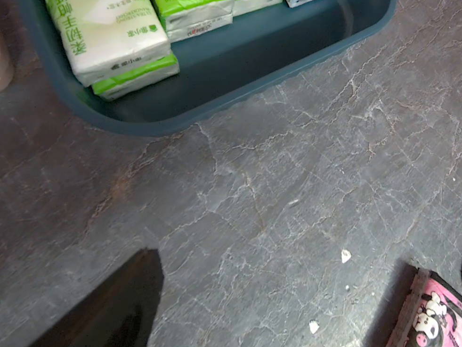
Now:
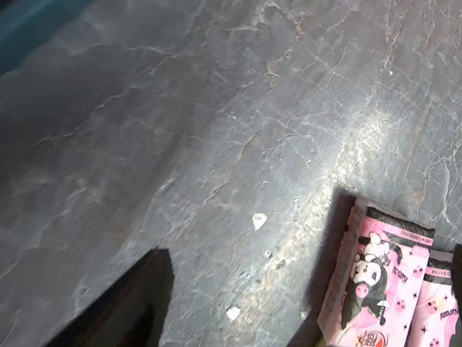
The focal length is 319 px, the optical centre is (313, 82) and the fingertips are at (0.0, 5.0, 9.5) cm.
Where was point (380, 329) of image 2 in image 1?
out of view
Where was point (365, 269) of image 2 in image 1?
[426, 321]
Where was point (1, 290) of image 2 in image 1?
[188, 232]
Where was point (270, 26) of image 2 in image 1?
[375, 120]
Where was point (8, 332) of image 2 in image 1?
[181, 264]
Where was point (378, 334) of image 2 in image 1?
out of view
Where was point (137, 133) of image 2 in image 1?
[286, 161]
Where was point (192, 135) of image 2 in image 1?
[316, 174]
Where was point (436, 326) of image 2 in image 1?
out of view
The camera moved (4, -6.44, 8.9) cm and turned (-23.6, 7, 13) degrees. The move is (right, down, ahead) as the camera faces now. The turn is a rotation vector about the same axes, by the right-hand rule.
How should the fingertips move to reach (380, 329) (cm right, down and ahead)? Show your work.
In image 1: out of view, so can't triangulate
Depth by eye ≈ 18.4 cm
Right of the camera ≈ 3.9 cm
Down from the camera ≈ 13.4 cm
Offset = (right, down, depth) − fingertips = (3.9, 13.4, 18.4) − (0.0, 5.0, 9.5) = (3.9, 8.4, 8.9) cm
Between the fingers? no
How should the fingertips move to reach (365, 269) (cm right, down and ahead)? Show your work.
In image 1: (426, 321)
Lens distortion: small
Without the rotation = (426, 321) rotated by (23.6, -7, -13) degrees = (396, 133)
Disparity in y = 133 − 269 = -136 px
Pixels from centre = 133 − 82 = 51 px
Depth = (focal length × move down − pixels from centre × move ahead) / disparity = (319 × (-6.44) − 51 × 8.9) / (-136) = (-2054.36 − 453.9) / (-136) = -2508.26 / (-136) = 18.4 cm
Right of the camera ≈ 3.1 cm
Down from the camera ≈ 10.1 cm
Offset = (right, down, depth) − fingertips = (3.1, 10.1, 18.4) − (0.0, 5.0, 9.5) = (3.1, 5.1, 8.9) cm
Between the fingers? no
